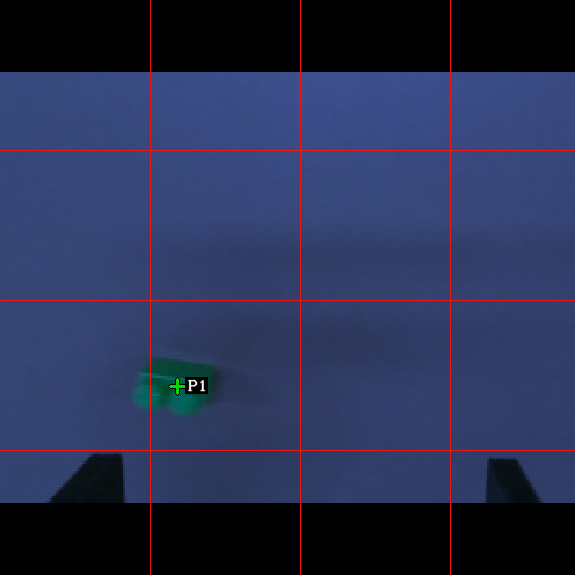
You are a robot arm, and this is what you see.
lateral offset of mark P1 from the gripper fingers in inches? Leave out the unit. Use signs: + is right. -5.8
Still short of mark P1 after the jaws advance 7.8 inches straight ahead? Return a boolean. True
